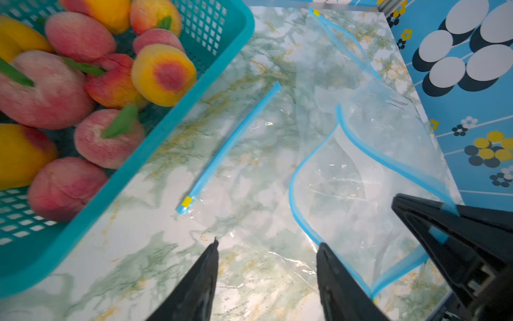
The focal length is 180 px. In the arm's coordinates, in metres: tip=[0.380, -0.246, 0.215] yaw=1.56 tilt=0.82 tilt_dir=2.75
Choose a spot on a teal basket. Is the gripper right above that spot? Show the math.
Teal basket: pixel (175, 120)
Where the gripper would land: (217, 221)
Offset right in the picture ≈ -0.062 m
Offset up in the picture ≈ 0.103 m
Picture right, in the arm's axes = (cos(yaw), sin(yaw)) = (cos(1.56), sin(1.56)) = (0.011, 1.000)
Picture up, in the arm's axes = (-sin(yaw), cos(yaw)) = (-1.000, 0.011)
Move = offset right × picture right + offset up × picture up = -0.062 × (0.011, 1.000) + 0.103 × (-1.000, 0.011) = (-0.104, -0.061) m
Goal = tip + move = (0.380, -0.246) + (-0.104, -0.061) = (0.276, -0.307) m
Length of the move = √((-0.104)² + (-0.061)²) = 0.121 m
Lined up (within 0.02 m)? 0.121 ≥ 0.02, so no
